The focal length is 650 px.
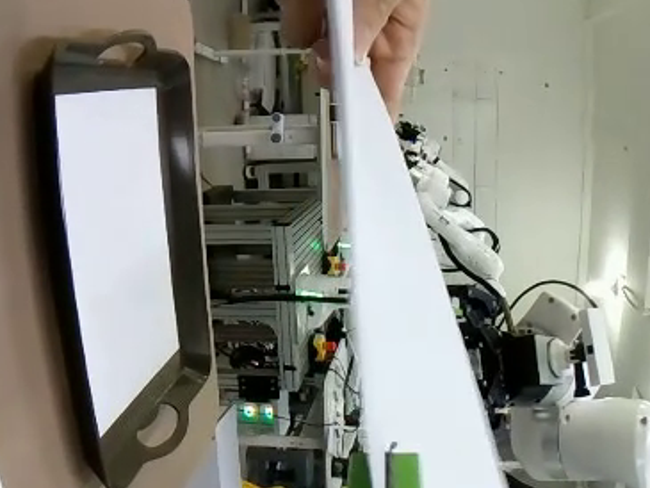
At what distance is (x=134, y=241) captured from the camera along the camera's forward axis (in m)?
0.628

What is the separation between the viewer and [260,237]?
2.198 m

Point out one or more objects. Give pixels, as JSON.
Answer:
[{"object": "sheet", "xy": [403, 305]}]

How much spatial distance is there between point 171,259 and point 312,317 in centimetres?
172.8

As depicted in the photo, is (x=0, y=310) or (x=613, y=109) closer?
(x=0, y=310)

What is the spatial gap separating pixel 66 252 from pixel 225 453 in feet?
6.471

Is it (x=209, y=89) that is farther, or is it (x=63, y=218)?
(x=209, y=89)

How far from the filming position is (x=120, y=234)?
598mm

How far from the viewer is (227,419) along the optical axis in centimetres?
235.2

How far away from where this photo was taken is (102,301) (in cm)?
56.4

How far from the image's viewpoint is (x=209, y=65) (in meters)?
3.369

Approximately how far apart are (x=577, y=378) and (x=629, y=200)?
3.948m

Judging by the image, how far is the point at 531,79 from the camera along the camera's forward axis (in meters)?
4.876

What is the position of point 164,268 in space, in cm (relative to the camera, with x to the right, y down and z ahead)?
(-17.9, 2.5, 70.3)

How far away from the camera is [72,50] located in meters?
0.467

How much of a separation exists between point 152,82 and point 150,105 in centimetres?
2.6

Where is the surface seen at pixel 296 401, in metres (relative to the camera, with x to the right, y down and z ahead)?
(-0.138, 0.736, 2.959)

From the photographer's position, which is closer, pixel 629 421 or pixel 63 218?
pixel 63 218
